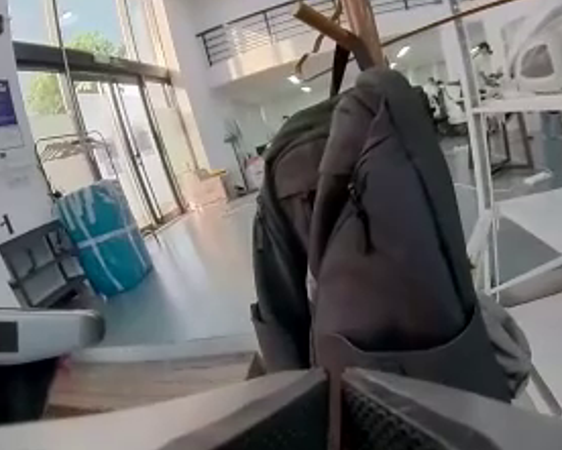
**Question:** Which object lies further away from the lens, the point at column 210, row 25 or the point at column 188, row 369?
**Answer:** the point at column 210, row 25

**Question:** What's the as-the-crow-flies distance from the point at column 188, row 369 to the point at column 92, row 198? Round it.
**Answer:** about 1.8 meters

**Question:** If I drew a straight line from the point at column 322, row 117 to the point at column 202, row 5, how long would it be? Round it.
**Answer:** about 7.5 meters

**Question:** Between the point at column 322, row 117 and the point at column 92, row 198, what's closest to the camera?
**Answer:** the point at column 322, row 117

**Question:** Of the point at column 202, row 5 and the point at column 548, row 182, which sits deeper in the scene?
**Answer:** the point at column 202, row 5

